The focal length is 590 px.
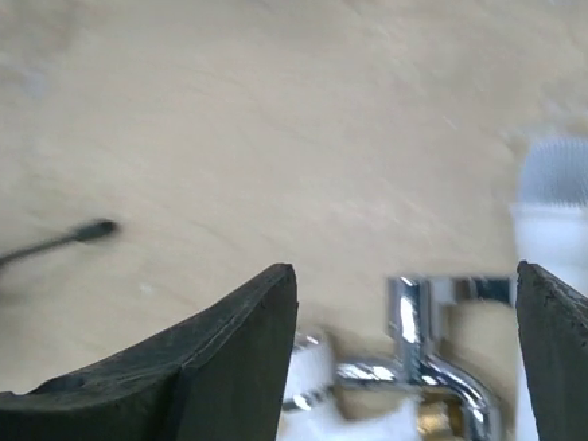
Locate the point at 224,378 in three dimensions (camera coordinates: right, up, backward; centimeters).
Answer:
(-1.1, -2.6, -10.2)

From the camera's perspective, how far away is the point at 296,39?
343 millimetres

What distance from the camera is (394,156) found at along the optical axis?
1.009ft

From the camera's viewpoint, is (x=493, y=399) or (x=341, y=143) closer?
(x=493, y=399)

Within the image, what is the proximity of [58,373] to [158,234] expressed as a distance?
113 mm

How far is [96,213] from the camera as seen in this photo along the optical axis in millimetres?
401

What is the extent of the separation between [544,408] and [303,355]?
0.602ft

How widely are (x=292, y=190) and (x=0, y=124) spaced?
0.776 feet

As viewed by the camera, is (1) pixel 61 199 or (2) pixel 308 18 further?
(1) pixel 61 199

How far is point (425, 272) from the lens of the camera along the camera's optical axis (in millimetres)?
294

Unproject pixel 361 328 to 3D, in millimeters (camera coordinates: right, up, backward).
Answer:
(36, -57, -308)

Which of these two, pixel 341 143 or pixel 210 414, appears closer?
pixel 210 414

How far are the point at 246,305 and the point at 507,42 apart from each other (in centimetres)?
22.8

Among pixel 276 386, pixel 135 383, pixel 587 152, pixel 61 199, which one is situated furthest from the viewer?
pixel 61 199

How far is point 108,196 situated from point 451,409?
0.252 meters

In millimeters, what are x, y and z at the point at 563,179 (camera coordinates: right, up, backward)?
(111, 17, -227)

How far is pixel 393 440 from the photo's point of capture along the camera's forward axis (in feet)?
0.896

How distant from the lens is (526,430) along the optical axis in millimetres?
238

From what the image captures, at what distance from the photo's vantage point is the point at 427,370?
27.0 cm

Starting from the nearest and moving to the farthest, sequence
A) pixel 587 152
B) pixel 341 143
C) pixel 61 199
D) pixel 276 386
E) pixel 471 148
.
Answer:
pixel 276 386
pixel 587 152
pixel 471 148
pixel 341 143
pixel 61 199

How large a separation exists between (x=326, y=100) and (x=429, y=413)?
0.576 ft

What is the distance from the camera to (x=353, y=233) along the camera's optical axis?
1.034ft

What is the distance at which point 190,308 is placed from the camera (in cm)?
36.0
